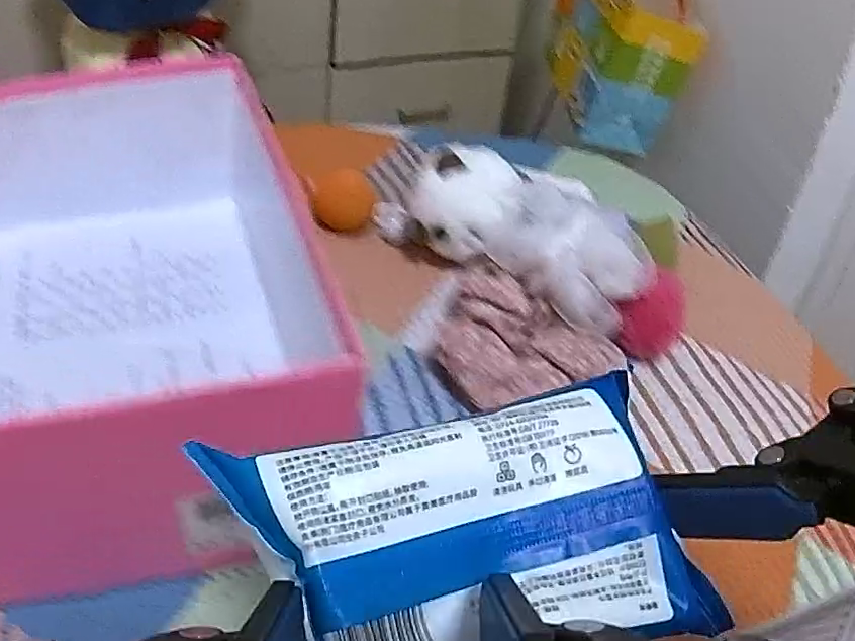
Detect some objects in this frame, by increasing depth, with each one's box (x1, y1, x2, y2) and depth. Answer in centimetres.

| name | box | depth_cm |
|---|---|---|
| white plush toy | [409, 146, 655, 337] | 38.3 |
| pink ball | [616, 269, 686, 359] | 40.8 |
| orange ball | [309, 168, 379, 233] | 47.2 |

